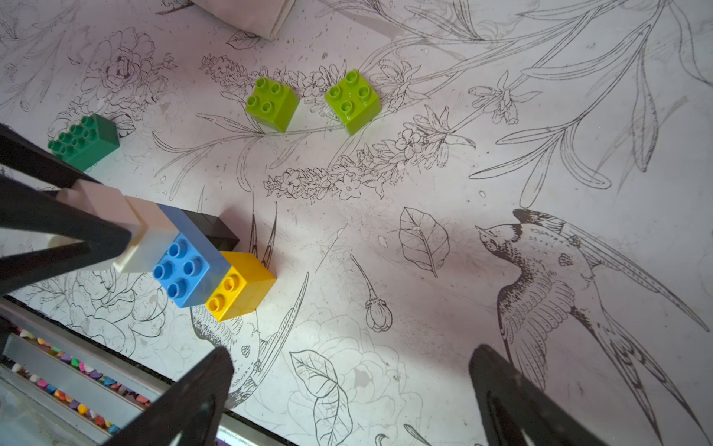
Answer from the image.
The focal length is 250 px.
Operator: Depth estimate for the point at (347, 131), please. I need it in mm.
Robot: 200 mm
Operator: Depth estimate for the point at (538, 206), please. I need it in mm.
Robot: 165 mm
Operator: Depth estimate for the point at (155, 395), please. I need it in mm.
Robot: 209 mm
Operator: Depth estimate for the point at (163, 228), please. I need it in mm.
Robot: 151 mm
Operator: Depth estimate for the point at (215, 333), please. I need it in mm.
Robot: 207 mm
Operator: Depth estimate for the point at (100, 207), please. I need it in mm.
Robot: 125 mm
